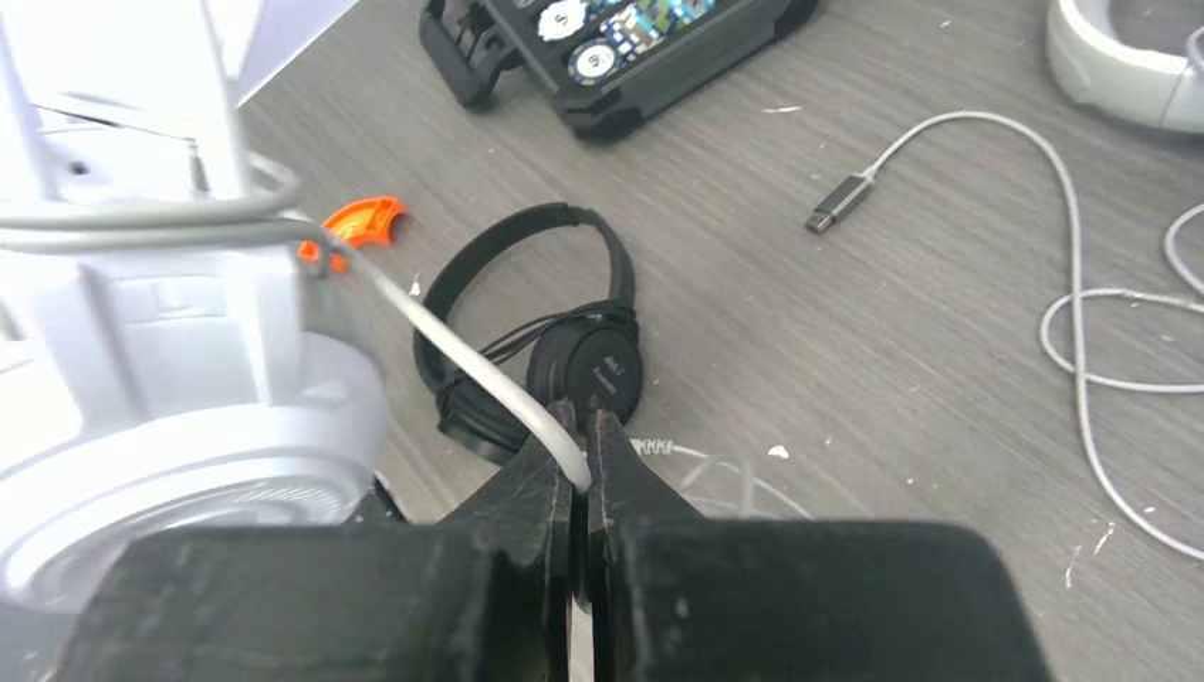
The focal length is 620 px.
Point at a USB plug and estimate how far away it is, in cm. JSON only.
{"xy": [846, 198], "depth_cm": 37.8}
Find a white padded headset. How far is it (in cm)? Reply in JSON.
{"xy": [1143, 84], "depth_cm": 31.8}
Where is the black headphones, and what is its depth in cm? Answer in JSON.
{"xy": [587, 363], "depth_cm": 33.9}
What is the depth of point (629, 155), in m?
0.448
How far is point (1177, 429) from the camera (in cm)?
29.9
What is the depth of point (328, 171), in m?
0.529
